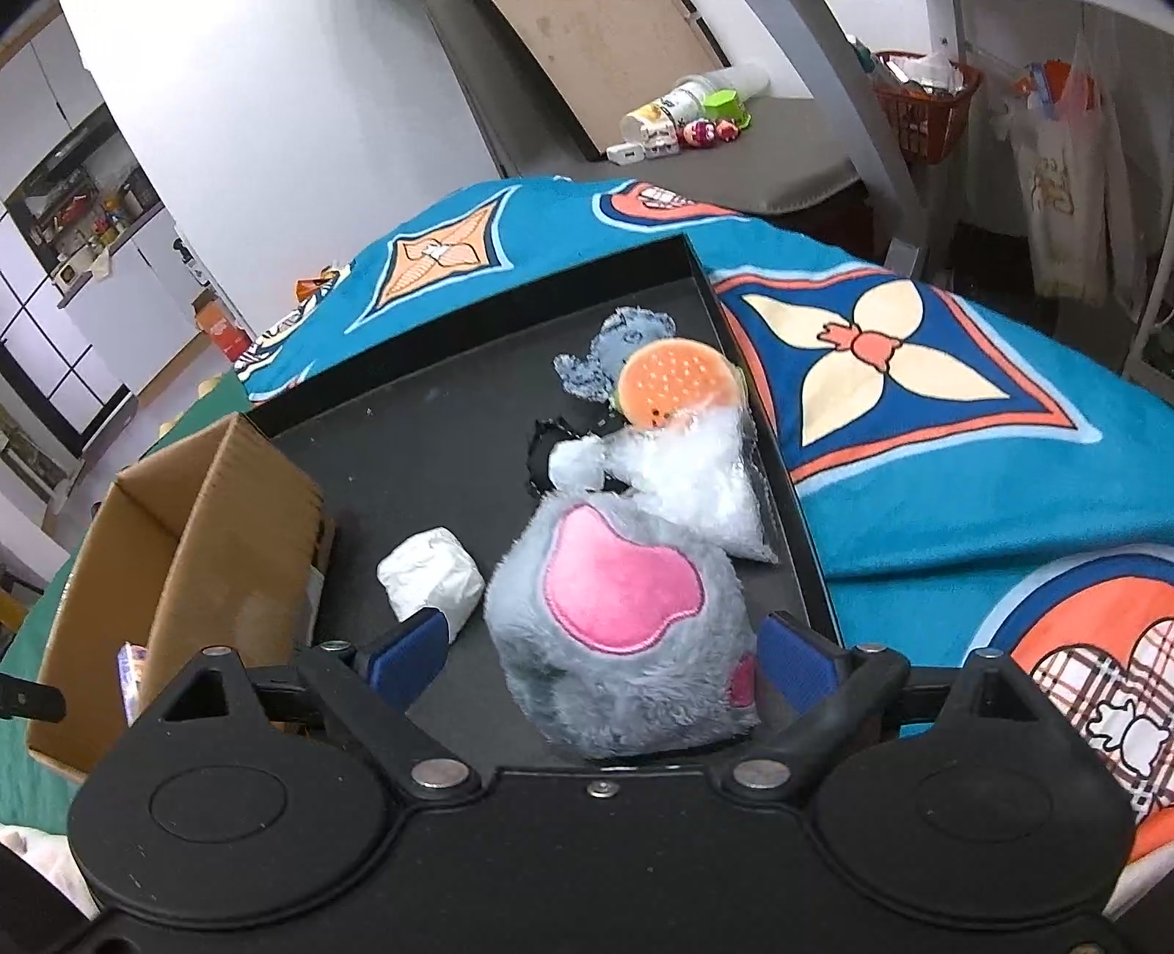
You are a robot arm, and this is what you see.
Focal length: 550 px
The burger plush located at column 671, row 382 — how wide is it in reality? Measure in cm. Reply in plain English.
The width of the burger plush located at column 671, row 382 is 5.3 centimeters.
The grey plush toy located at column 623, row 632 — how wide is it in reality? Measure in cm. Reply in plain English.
The width of the grey plush toy located at column 623, row 632 is 7.4 centimeters.
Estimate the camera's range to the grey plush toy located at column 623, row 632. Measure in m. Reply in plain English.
The grey plush toy located at column 623, row 632 lies at roughly 0.134 meters from the camera.
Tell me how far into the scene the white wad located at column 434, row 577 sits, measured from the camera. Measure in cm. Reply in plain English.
Looking through the camera, the white wad located at column 434, row 577 is about 21.1 centimeters away.
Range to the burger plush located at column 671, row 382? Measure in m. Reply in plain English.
Seen from the camera, the burger plush located at column 671, row 382 lies at a depth of 0.224 meters.
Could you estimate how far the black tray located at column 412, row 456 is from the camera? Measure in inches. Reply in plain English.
The camera sees the black tray located at column 412, row 456 at a depth of 11.8 inches.
